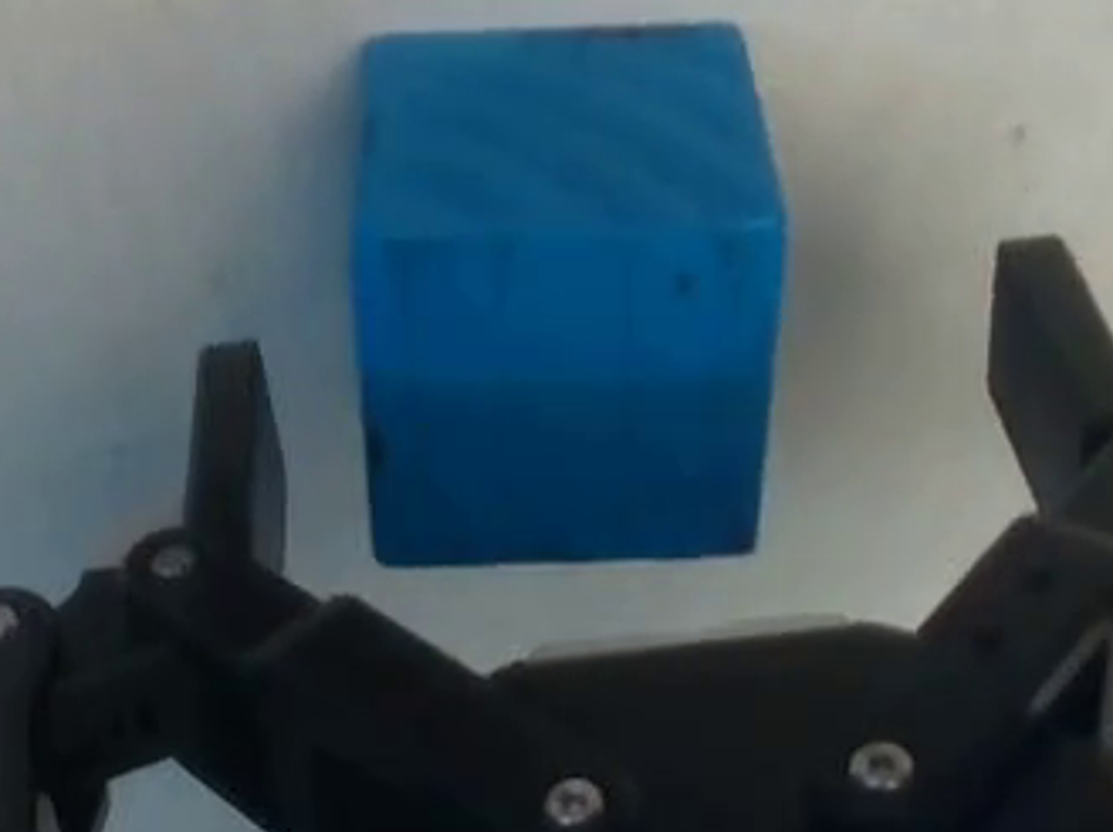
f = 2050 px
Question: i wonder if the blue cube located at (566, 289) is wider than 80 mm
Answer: no

